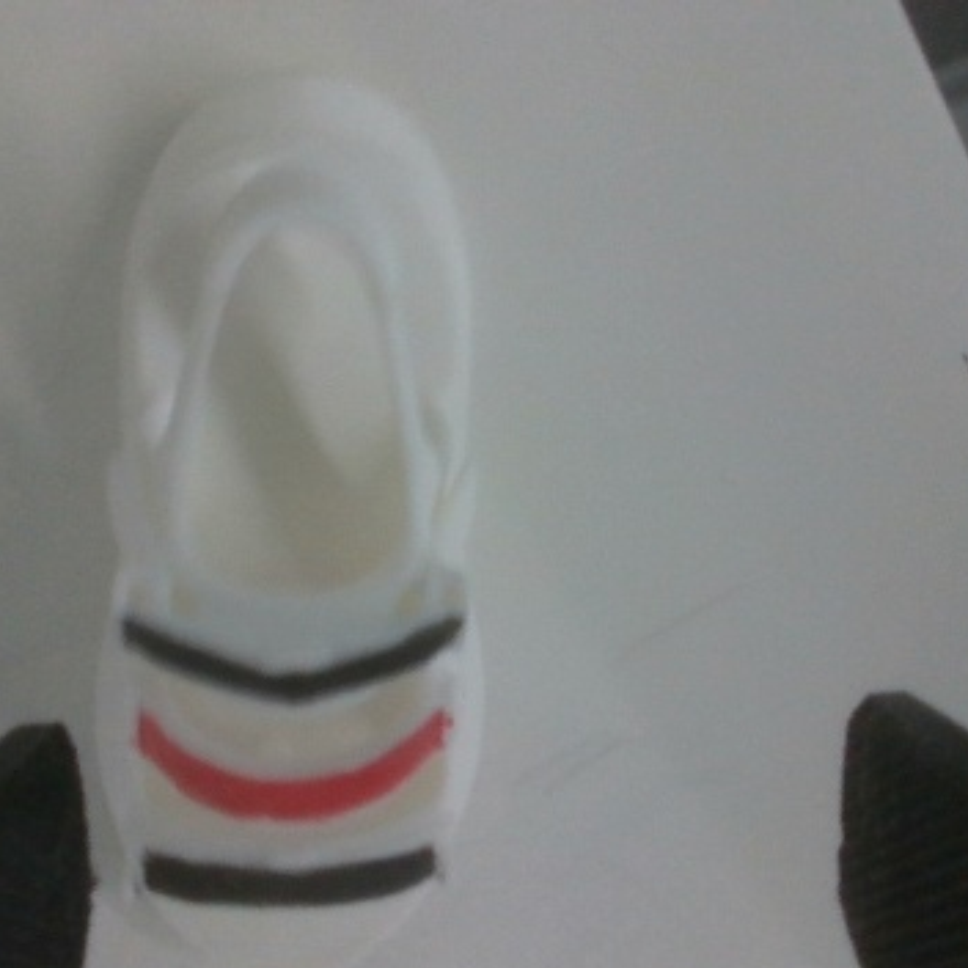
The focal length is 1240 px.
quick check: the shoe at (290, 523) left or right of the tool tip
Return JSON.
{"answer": "left"}
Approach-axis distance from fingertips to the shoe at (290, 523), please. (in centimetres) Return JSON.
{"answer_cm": 7.0}
